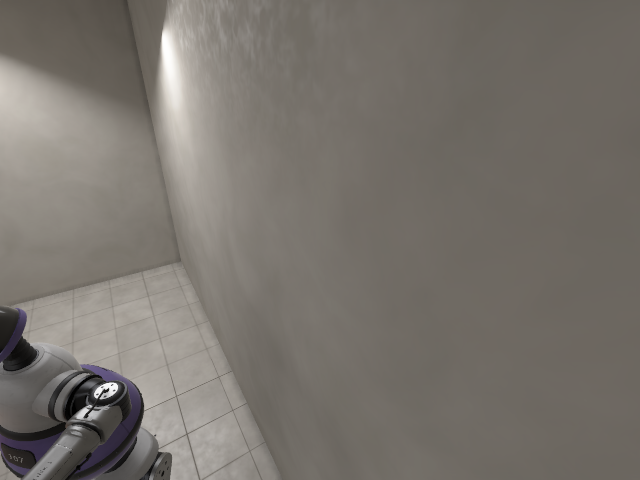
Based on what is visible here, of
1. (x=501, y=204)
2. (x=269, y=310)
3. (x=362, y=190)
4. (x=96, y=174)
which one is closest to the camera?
(x=501, y=204)

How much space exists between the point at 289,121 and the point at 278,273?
20.10 inches

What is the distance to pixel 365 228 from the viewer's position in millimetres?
614

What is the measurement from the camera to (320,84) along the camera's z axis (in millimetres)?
624

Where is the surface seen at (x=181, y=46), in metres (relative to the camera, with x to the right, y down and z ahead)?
(-0.616, -0.861, 1.406)

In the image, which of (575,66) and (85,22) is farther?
(85,22)

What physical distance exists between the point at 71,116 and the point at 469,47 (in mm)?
3092

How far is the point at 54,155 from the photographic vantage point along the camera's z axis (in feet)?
8.323

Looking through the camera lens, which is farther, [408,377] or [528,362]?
[408,377]

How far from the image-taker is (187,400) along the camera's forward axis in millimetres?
2192

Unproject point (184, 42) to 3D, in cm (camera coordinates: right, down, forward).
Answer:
(-57.9, -84.4, 135.1)

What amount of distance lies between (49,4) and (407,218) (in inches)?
118.82

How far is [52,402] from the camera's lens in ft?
2.752

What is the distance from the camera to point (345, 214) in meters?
0.659

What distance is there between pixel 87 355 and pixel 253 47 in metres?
2.700

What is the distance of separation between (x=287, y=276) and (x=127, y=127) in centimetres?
254.8

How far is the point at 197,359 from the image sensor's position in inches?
97.64

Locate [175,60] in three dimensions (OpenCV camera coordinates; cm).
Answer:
(-71.3, -88.6, 155.9)

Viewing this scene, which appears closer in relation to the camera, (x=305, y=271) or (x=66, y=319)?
(x=305, y=271)

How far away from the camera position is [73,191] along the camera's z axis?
8.912 ft

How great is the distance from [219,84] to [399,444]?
120.3 cm

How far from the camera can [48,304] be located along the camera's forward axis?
289.4 cm

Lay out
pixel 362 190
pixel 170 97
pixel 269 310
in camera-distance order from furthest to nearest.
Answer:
pixel 170 97, pixel 269 310, pixel 362 190
